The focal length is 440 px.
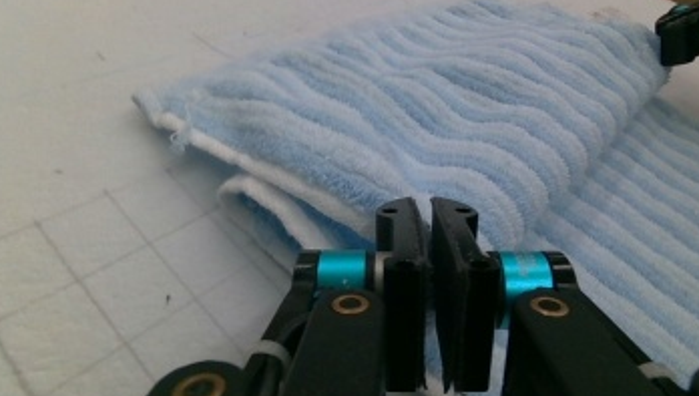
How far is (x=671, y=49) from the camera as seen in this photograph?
0.775ft

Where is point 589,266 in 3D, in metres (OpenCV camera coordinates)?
(0.094, 0.027, 0.162)

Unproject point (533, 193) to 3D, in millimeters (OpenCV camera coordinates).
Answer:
(67, -1, 153)

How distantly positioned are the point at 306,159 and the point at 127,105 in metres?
0.090

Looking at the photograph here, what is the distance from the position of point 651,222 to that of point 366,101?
0.468 feet

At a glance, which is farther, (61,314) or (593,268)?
(593,268)

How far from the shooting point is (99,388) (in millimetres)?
105

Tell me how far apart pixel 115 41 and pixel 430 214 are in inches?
6.60

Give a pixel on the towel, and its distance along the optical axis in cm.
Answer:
(436, 115), 17.2 cm

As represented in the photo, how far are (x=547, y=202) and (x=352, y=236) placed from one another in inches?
3.45

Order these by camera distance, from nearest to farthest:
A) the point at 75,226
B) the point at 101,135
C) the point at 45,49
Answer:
the point at 75,226 < the point at 101,135 < the point at 45,49

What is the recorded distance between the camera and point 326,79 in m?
0.176

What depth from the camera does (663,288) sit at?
16.4cm

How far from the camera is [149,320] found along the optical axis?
0.118 metres

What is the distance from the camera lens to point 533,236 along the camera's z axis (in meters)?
0.167

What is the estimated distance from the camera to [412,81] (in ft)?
0.598

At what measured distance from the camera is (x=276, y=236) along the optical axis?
0.128 meters

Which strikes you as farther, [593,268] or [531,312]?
[593,268]
